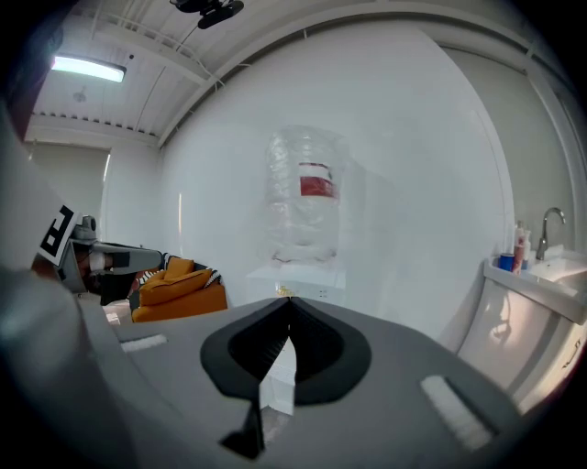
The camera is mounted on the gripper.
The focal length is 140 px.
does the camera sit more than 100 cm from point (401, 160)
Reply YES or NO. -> NO
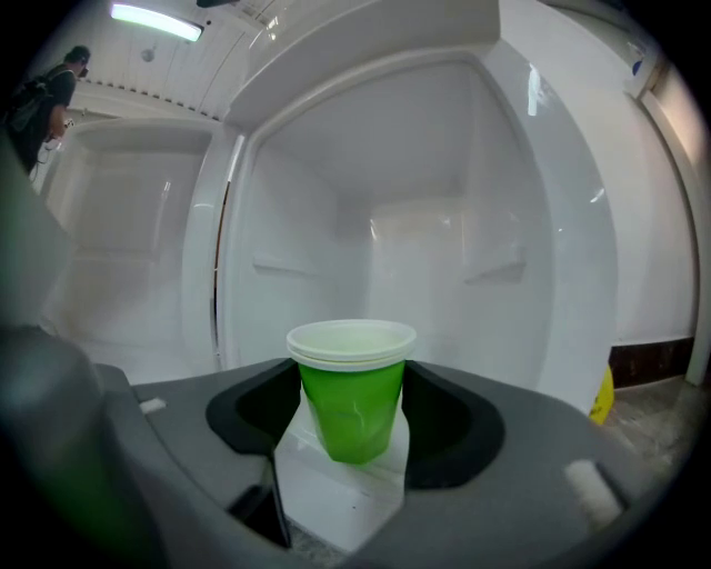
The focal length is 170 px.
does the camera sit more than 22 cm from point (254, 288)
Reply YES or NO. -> NO
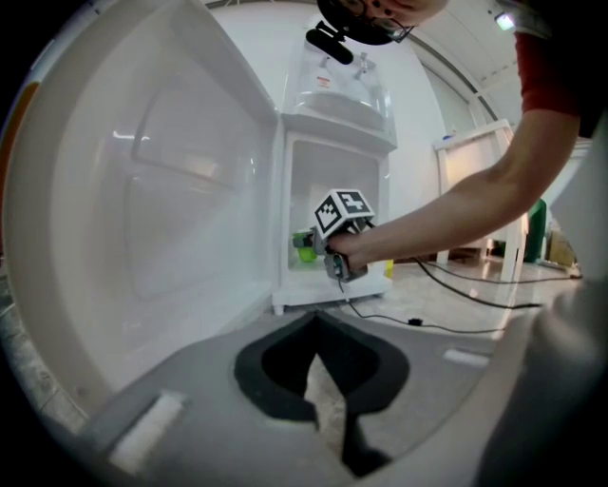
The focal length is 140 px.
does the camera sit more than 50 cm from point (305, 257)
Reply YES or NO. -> NO
